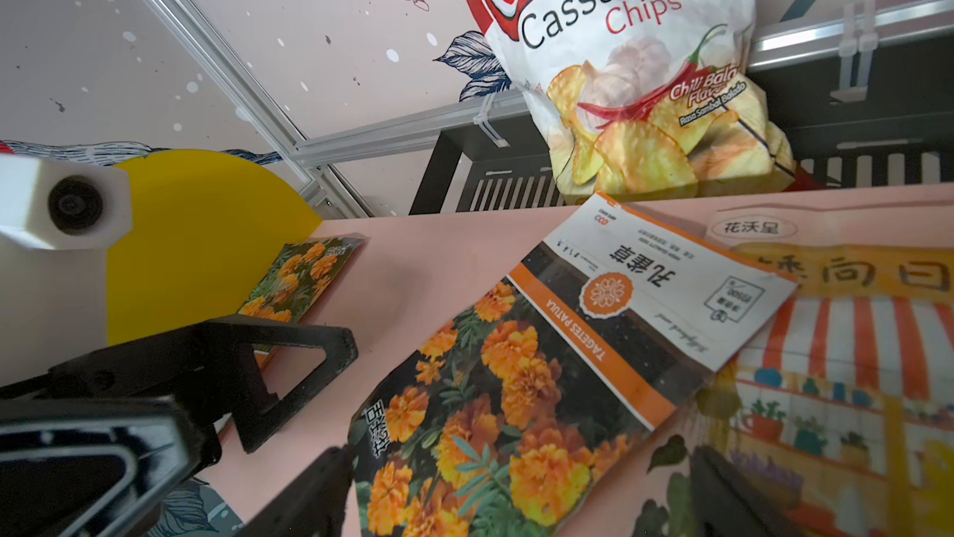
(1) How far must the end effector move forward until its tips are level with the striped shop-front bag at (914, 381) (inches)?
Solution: 0.6 inches
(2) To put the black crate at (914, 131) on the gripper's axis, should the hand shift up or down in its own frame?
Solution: up
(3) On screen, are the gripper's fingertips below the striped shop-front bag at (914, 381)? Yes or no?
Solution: yes
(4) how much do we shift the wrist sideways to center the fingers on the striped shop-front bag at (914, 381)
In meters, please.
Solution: 0.105 meters to the right
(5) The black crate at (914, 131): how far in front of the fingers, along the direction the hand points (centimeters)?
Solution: 16.5 centimeters
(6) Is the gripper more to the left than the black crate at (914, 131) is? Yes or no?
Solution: yes
